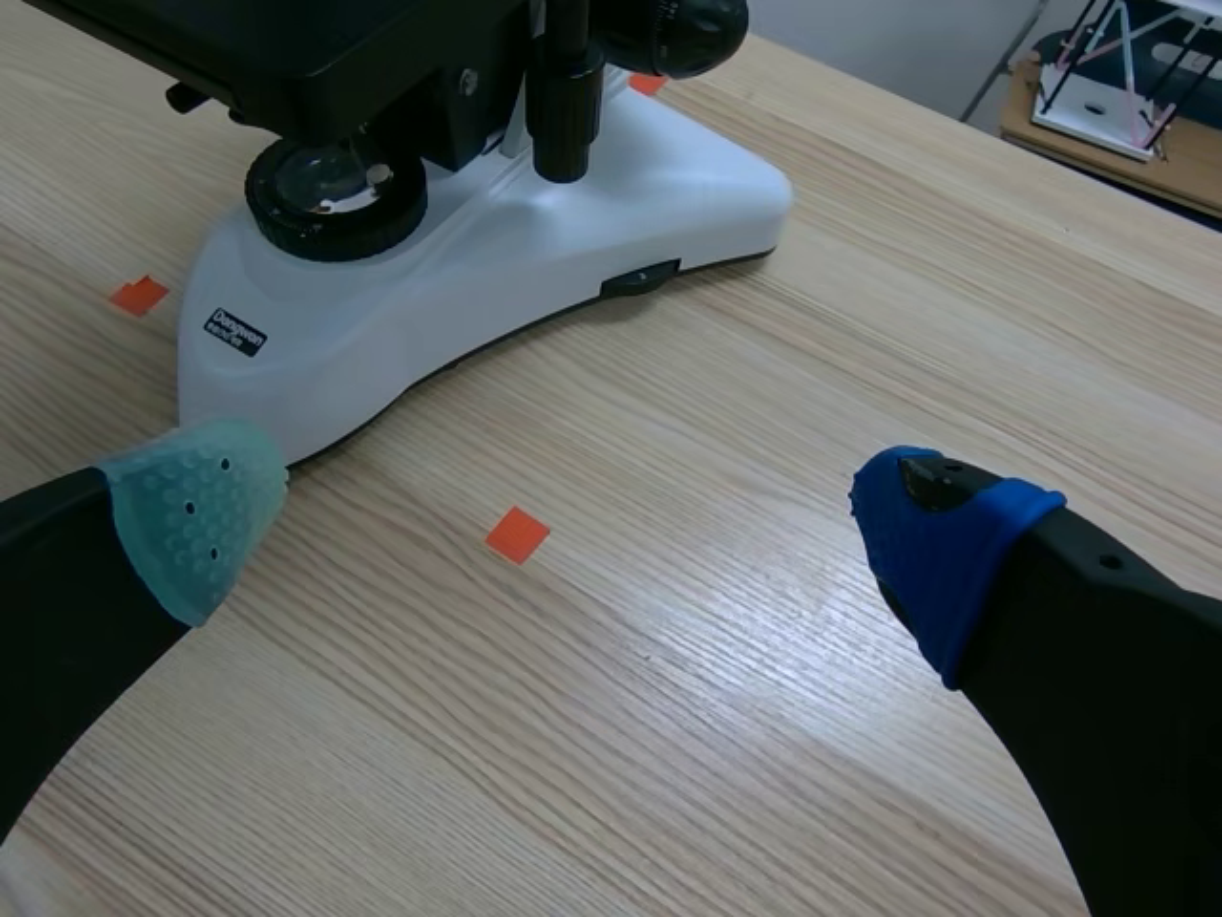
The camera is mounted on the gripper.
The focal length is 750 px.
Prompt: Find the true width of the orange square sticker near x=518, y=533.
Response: 19mm

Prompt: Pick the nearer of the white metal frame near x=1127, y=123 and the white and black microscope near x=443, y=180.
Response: the white and black microscope

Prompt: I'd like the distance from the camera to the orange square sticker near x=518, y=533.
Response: 305mm

